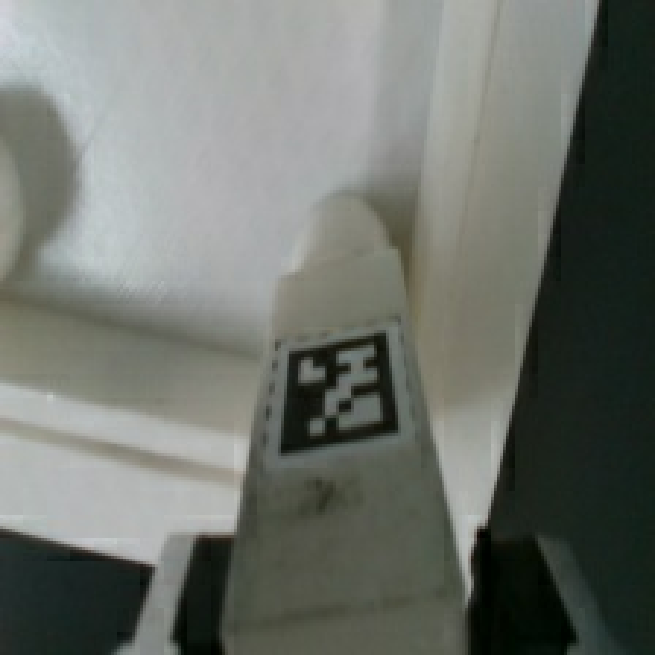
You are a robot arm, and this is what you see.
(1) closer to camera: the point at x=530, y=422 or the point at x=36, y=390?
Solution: the point at x=36, y=390
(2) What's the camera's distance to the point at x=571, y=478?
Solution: 16.4 centimetres
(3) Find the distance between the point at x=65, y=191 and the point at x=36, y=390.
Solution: 3.5 centimetres
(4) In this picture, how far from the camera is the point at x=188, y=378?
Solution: 14.2 centimetres
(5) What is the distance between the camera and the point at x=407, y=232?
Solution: 14.1 centimetres
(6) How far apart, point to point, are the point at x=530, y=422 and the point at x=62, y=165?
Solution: 15.6 centimetres
